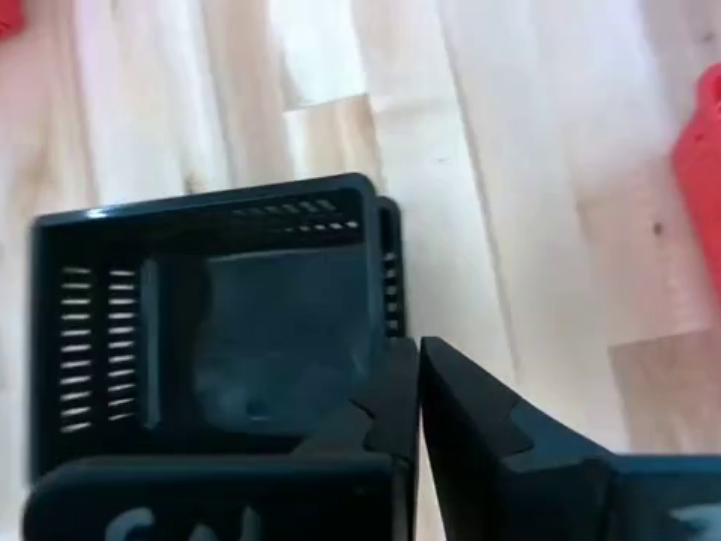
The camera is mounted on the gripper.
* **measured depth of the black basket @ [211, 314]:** 0.245 m
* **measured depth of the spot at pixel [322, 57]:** 0.249 m
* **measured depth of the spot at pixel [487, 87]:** 0.235 m
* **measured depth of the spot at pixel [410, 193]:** 0.238 m
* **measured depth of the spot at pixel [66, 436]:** 0.199 m
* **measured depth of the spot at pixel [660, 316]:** 0.217 m
